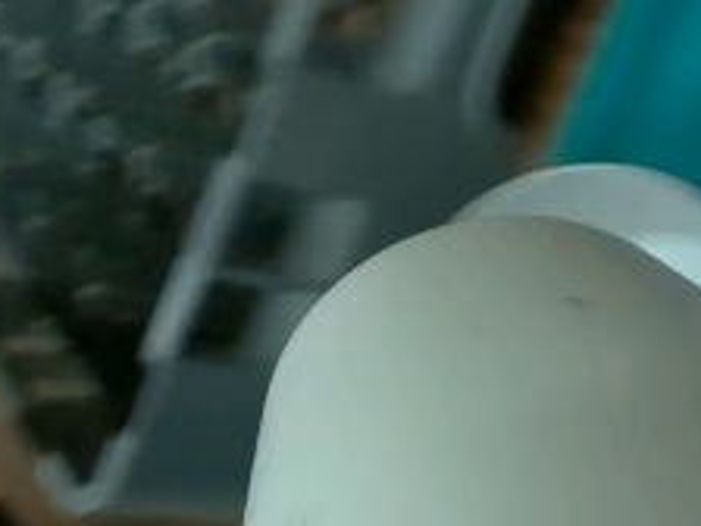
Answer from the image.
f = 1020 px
**Question:** Are the camera and the spot at (161, 48) separated by more than 20 centimeters? (yes/no)
**Answer:** yes

**Question:** Are the camera and the spot at (668, 89) separated by more than 20 centimeters? (yes/no)
**Answer:** yes

**Question:** Are the camera and the spot at (61, 36) separated by more than 100 centimeters? (yes/no)
**Answer:** no

**Question:** Are the camera and the spot at (154, 458) separated by more than 44 centimeters? (yes/no)
**Answer:** no

**Question:** Are the camera and the spot at (45, 151) separated by more than 100 centimeters? (yes/no)
**Answer:** no

**Question:** Are the camera and the spot at (636, 198) separated by more than 20 centimeters? (yes/no)
**Answer:** yes

